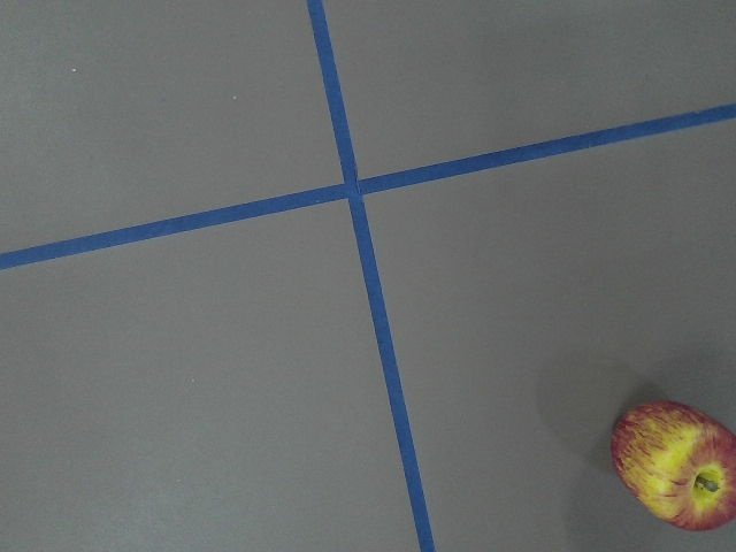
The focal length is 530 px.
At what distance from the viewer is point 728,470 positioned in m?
0.311

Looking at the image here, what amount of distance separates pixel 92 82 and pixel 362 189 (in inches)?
7.19

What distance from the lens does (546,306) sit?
356 mm

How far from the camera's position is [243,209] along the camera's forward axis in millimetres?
344

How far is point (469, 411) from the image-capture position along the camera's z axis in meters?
0.358

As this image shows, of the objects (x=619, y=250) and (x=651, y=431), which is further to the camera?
(x=619, y=250)

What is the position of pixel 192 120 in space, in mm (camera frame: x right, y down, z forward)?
(-111, -101, 339)

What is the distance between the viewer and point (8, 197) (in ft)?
1.108

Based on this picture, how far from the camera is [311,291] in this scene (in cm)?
34.9

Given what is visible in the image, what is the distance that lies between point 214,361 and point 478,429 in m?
0.182

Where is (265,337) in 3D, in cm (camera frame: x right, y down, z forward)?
(-6.7, 3.9, 35.0)

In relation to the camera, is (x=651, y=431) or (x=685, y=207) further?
(x=685, y=207)

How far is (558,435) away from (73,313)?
1.084ft

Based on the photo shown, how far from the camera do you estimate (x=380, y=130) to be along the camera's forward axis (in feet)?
1.132

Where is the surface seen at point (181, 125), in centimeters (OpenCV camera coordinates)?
(-11.9, -9.7, 33.9)

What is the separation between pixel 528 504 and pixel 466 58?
30.1 centimetres

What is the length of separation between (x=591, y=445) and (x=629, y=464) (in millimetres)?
32

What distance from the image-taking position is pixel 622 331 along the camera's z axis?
359mm

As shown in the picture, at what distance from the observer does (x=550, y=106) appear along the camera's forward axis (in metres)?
0.348

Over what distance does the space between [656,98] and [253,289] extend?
0.292m
